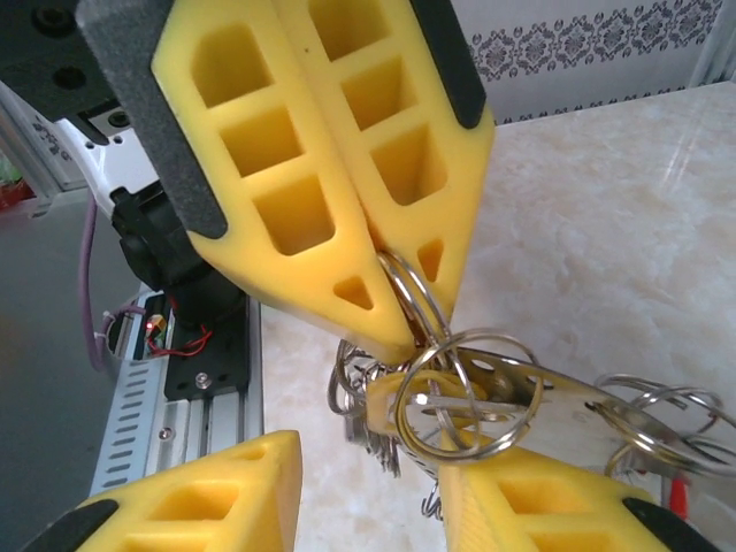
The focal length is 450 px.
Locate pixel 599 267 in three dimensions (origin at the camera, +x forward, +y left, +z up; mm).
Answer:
(434, -223, 13)

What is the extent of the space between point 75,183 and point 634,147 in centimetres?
76.4

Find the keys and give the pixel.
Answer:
(370, 428)

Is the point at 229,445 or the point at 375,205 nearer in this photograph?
the point at 375,205

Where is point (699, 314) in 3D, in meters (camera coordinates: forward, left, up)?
(0.384, -0.284, -0.029)

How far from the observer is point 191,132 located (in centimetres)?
6.7

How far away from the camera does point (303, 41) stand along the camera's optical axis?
69mm

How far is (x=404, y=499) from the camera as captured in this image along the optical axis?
30.6 centimetres

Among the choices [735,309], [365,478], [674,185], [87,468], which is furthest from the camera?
[674,185]

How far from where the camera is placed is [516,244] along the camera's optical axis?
468mm

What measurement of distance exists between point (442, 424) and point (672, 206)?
0.52m

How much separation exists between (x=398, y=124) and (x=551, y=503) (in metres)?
0.07

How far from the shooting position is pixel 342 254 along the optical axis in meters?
0.07

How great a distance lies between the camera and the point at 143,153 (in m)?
0.32

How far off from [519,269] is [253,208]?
0.41m

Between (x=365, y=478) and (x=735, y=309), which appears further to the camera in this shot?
(x=735, y=309)

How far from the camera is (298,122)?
6.9 centimetres

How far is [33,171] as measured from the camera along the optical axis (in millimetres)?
614
